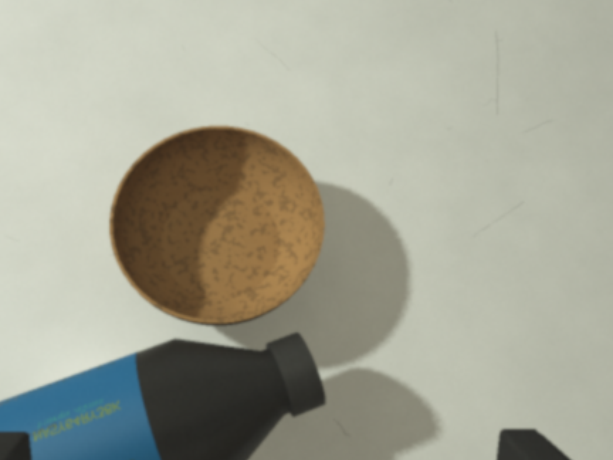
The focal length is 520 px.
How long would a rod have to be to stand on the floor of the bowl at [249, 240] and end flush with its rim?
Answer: 2.8 centimetres
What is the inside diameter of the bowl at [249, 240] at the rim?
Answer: 8.8 centimetres
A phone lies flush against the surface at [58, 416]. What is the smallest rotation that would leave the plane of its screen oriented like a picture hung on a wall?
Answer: 64 deg
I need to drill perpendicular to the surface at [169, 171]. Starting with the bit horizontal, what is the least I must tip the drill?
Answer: 33 deg
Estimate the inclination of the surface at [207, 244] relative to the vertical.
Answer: 90 deg
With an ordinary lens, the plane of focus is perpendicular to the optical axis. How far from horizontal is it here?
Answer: 23 deg
